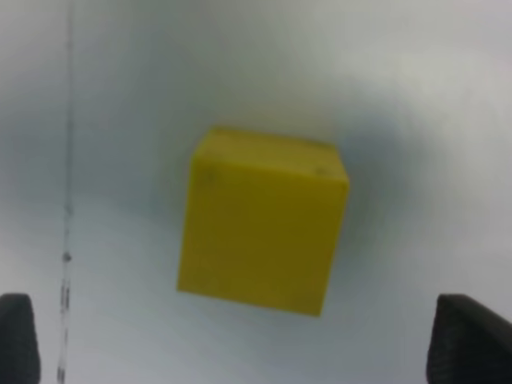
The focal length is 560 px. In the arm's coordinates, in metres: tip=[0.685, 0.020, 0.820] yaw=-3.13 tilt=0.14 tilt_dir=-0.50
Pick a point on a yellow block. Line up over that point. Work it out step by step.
Yellow block: pixel (267, 195)
Spot straight below the gripper: (248, 244)
Gap right in the picture ≈ 0.004 m
Gap up in the picture ≈ 0.015 m
Picture right, in the arm's axes = (cos(yaw), sin(yaw)) = (cos(-3.13), sin(-3.13)) = (-1.000, -0.012)
Picture up, in the arm's axes = (-sin(yaw), cos(yaw)) = (0.012, -1.000)
Move = gap right × picture right + gap up × picture up = 0.004 × (-1.000, -0.012) + 0.015 × (0.012, -1.000) = (-0.004, -0.015) m
Goal = tip + move = (0.685, 0.020) + (-0.004, -0.015) = (0.681, 0.005) m
Distance to move = √((-0.004)² + (-0.015)²) = 0.016 m
Lined up before moving (within 0.02 m)? 0.016 < 0.02, so yes
